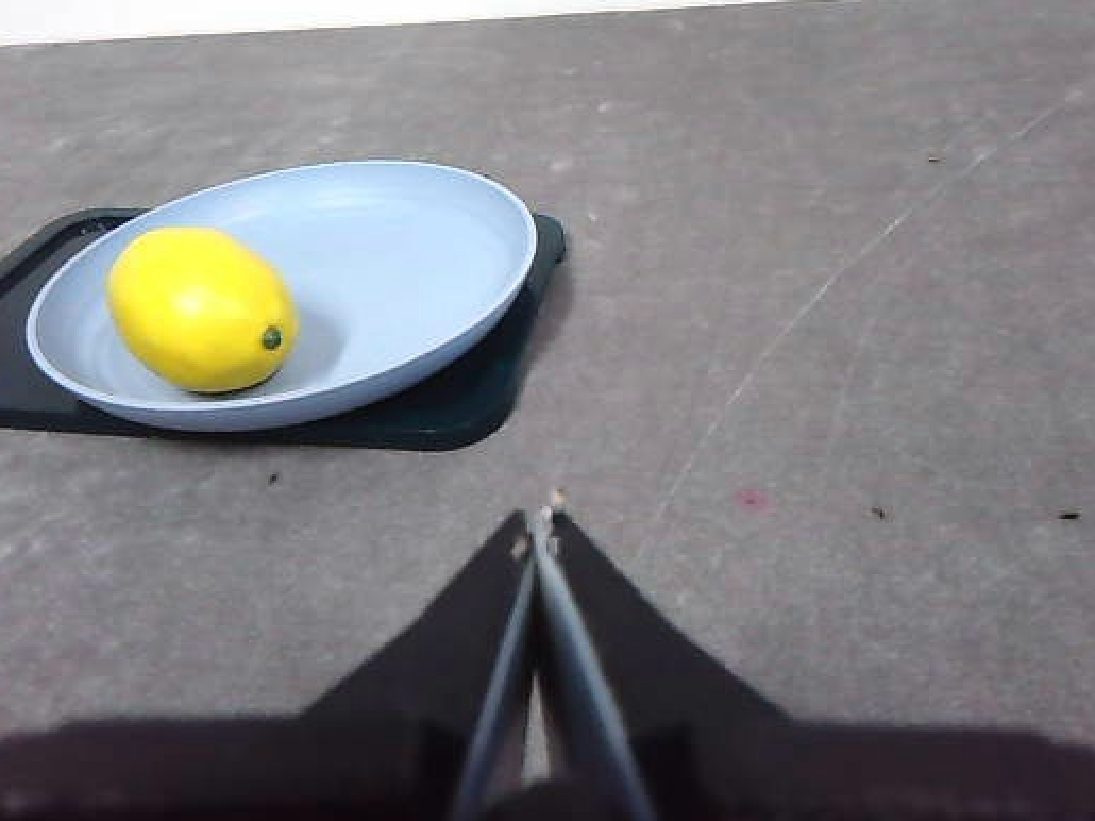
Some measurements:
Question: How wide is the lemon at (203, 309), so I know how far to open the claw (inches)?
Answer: Roughly 2.7 in.

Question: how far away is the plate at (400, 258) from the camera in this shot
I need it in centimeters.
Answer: Looks like 42.5 cm.

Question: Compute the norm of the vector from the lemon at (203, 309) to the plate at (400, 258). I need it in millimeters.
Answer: About 114 mm, straight-line.

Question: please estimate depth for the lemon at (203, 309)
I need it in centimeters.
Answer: It's about 32.8 cm away.

